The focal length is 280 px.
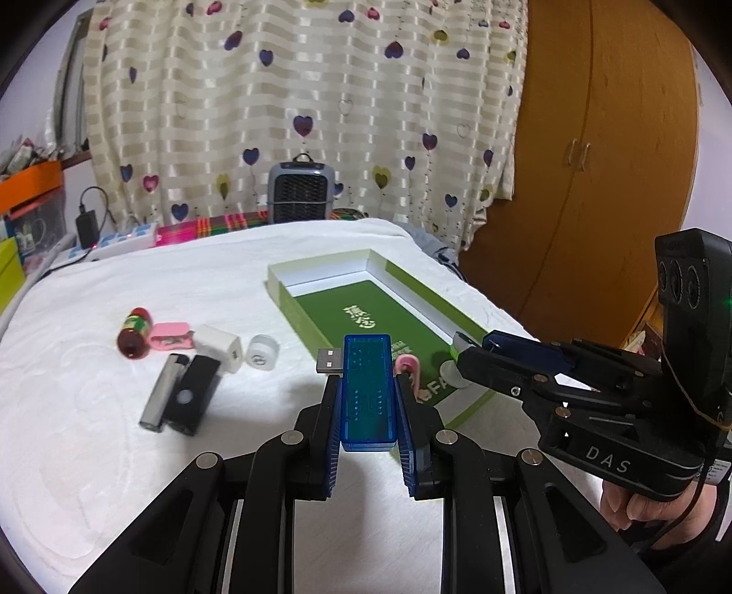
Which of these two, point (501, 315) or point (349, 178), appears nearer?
point (501, 315)

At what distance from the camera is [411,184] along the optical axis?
0.826m

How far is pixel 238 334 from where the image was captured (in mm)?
257

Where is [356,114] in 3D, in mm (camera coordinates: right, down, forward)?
(-26, -557, 659)

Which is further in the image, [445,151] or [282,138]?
[445,151]

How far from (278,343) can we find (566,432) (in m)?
0.238

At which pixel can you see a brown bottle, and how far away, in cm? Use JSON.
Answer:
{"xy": [134, 332], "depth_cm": 18.6}

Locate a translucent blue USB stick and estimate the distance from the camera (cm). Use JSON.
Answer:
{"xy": [367, 398], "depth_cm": 10.7}

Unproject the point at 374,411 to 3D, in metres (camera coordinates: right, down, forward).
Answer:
(0.004, 0.039, 0.103)

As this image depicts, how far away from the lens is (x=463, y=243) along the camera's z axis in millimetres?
1032

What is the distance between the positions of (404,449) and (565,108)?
3.501ft

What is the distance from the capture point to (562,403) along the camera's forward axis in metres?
0.089

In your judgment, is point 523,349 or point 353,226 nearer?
point 523,349

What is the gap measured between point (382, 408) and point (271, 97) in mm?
742

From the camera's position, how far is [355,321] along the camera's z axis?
0.969 ft

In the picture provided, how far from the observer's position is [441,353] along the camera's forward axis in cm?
27.4

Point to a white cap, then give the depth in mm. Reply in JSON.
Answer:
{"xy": [263, 351], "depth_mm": 215}

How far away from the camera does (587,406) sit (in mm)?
83

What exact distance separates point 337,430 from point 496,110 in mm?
1048

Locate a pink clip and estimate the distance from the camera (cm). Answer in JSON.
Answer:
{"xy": [410, 366], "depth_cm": 23.3}

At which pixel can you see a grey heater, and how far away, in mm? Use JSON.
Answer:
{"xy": [300, 192], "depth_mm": 445}

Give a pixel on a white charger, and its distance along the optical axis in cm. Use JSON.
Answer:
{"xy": [218, 347], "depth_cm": 20.2}

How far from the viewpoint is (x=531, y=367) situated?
11.8 centimetres
